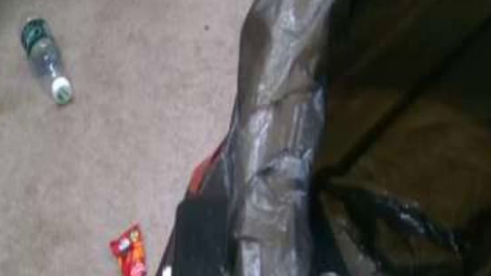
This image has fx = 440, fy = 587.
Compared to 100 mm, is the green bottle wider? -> No
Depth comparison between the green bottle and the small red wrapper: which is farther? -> The green bottle
